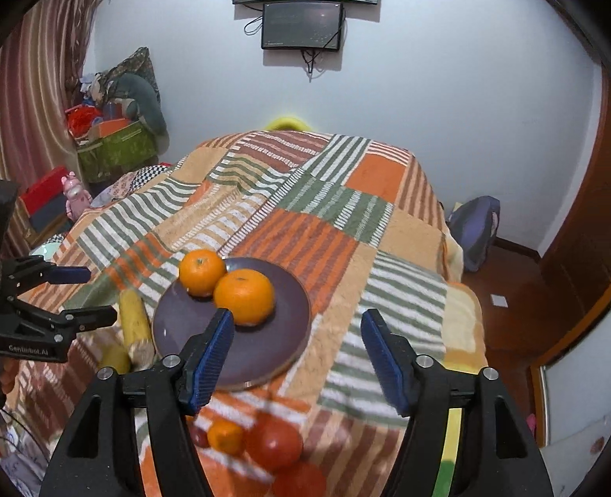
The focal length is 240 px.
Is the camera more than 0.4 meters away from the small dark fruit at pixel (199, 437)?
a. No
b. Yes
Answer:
a.
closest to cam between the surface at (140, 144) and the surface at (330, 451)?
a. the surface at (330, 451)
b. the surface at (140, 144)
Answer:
a.
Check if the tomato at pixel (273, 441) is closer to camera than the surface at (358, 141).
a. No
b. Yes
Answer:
b.
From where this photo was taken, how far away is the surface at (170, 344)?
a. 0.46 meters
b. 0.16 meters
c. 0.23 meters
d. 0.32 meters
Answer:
c.
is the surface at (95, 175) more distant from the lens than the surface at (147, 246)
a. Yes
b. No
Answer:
a.
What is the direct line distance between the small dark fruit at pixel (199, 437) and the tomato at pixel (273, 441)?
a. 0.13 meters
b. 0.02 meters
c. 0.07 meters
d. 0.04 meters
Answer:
c.
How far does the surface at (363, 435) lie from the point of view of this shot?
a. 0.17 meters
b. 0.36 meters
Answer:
a.
